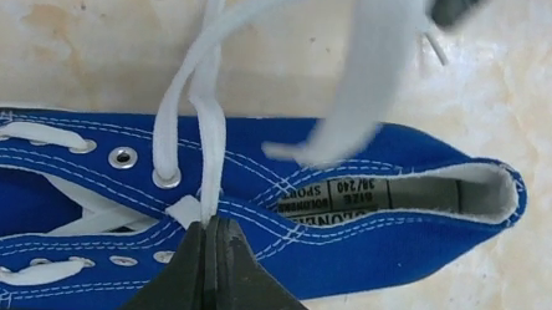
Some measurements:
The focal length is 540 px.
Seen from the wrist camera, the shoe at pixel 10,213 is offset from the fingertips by 75 millimetres left.
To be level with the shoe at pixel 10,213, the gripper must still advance 32 millimetres.
